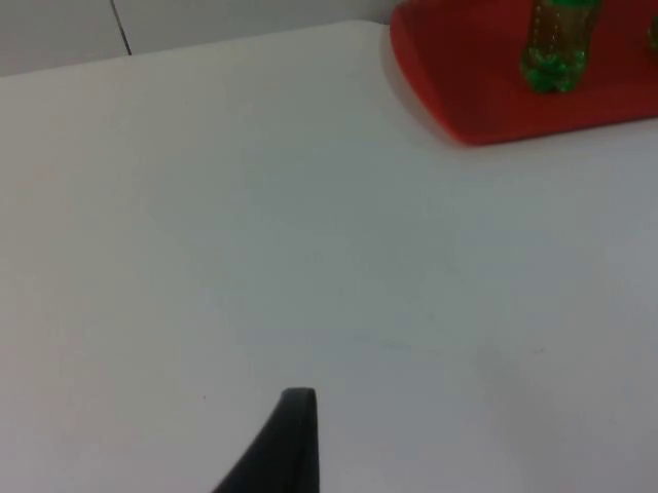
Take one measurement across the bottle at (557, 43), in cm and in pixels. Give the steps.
True size ≈ 5.9 cm
Edges: (528, 37), (588, 50)
Apparent size = √((588 - 528)² + (50 - 37)²) = 61 px
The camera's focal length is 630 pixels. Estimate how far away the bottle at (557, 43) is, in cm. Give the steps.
Depth = focal length · true size / apparent size = 630 · 5.9 / 61 = 60.9 cm
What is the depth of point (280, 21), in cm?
73.1
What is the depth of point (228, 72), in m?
0.700
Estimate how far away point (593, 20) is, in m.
0.585
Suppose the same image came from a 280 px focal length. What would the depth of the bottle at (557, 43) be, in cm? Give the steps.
Depth = focal length · true size / apparent size = 280 · 5.9 / 61 = 27.1 cm
